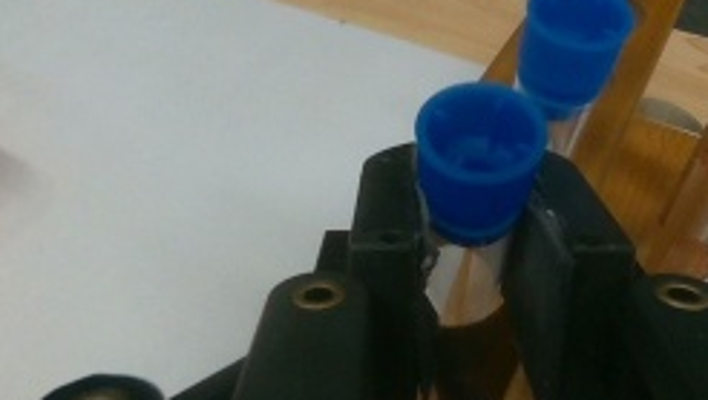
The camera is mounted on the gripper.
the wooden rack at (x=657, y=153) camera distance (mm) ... 215
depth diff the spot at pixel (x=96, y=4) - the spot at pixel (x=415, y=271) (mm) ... 257
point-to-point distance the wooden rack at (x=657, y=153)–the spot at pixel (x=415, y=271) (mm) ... 173
